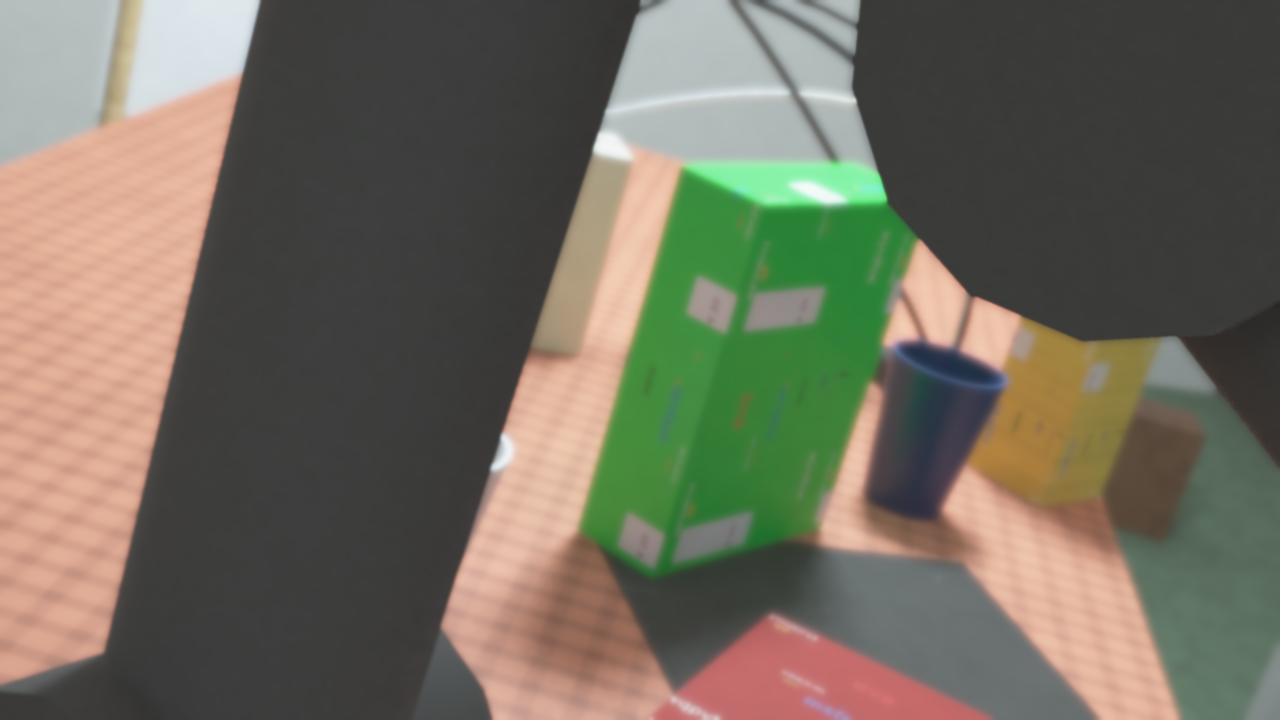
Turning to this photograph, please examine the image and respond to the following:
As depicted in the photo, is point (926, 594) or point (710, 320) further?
point (926, 594)

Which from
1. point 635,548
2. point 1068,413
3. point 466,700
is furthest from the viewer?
point 1068,413

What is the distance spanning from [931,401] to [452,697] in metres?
0.716

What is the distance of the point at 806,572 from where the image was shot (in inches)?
38.44

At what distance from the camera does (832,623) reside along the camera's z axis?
0.924 m

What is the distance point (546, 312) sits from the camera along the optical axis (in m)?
1.194

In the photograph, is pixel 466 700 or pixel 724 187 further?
pixel 724 187

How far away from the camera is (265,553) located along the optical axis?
0.315 m

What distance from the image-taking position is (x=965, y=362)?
3.672ft

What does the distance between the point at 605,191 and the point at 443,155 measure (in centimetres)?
88.5

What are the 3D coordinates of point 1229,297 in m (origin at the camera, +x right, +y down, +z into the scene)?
(0.082, -0.009, 0.239)

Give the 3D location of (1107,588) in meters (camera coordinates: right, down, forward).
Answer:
(0.295, 0.144, 1.076)

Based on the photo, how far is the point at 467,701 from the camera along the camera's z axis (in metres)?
0.385

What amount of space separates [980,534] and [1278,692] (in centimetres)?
179.6

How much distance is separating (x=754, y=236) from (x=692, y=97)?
1.214ft

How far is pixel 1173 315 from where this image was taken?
0.799 feet

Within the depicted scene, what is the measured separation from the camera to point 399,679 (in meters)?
0.341
